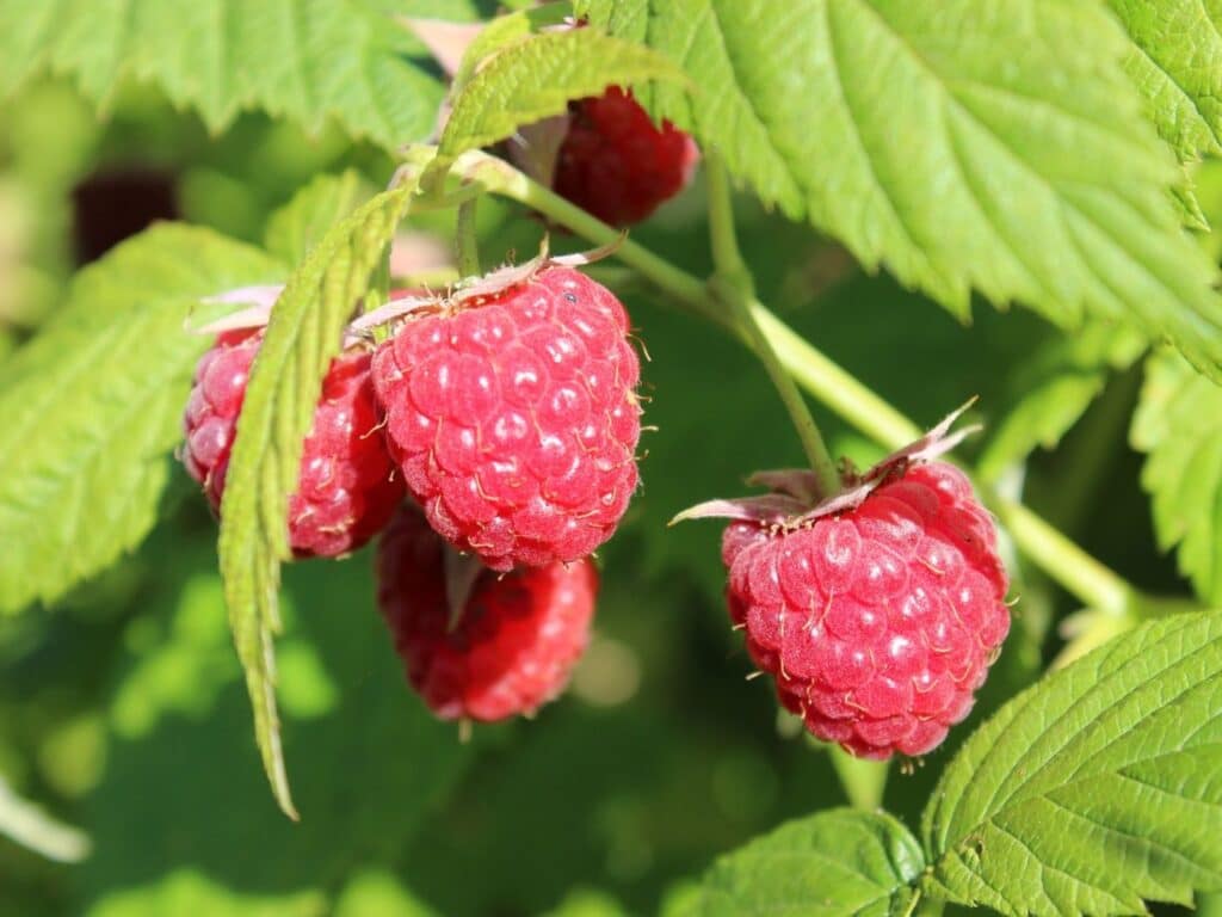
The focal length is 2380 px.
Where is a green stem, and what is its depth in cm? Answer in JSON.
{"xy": [818, 383], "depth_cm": 19.7}
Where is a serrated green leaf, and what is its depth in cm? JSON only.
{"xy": [283, 443], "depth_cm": 15.0}
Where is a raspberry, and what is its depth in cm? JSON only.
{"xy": [517, 417], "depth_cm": 16.4}
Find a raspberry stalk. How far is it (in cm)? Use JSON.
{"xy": [752, 327], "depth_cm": 18.4}
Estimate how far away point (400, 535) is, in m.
0.197
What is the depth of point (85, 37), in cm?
23.1
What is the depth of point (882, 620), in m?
0.172
